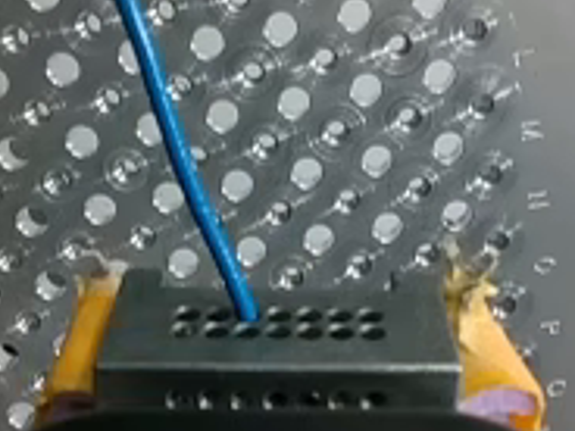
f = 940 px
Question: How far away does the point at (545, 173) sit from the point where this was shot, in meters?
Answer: 0.290 meters

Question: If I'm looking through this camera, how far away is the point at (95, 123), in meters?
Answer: 0.264 meters

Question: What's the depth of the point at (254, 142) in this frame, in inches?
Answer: 10.5 inches

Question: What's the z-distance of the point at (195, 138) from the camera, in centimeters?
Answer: 26.6 centimeters

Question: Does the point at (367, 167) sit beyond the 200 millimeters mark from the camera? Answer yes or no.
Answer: yes

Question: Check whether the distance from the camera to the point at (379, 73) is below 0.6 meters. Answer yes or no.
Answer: yes

